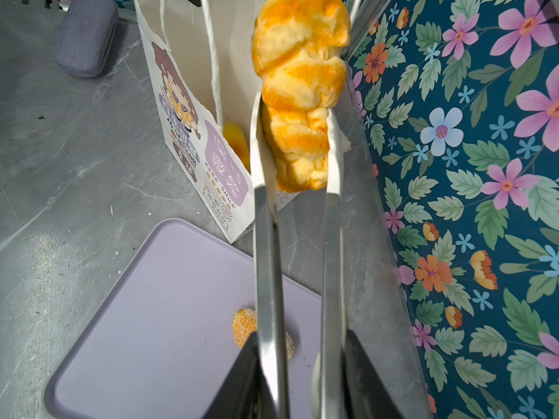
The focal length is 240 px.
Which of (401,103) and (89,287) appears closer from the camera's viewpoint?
(89,287)

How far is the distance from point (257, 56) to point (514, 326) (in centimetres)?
51.6

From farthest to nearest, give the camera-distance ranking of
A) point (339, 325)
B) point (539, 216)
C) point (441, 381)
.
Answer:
point (441, 381) > point (539, 216) > point (339, 325)

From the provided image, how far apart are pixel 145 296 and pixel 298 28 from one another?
0.402m

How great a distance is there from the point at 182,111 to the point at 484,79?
0.466m

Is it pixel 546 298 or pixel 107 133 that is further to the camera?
pixel 107 133

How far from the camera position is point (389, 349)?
0.492m

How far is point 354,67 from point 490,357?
69.1 centimetres

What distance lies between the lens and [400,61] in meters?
0.521

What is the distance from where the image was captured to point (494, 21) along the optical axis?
0.350 m

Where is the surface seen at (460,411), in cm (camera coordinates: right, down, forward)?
(35.0, 36.7, 45.0)

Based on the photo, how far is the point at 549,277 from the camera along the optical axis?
31.6 centimetres

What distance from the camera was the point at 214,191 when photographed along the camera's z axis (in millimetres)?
343

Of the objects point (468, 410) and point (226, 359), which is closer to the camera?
point (226, 359)

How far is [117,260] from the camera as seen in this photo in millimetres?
394

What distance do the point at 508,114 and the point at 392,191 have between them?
25.7 cm

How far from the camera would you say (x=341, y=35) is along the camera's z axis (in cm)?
11.3

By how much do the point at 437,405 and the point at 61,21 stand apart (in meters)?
0.995

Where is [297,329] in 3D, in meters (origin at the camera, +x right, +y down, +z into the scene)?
(0.036, 0.202, 0.443)

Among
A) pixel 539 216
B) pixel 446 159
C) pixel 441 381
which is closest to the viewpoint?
pixel 539 216

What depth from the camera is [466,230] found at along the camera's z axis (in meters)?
0.419

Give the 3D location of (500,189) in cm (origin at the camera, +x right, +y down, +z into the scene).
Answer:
(35.8, -3.0, 36.3)

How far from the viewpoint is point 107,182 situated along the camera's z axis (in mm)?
417
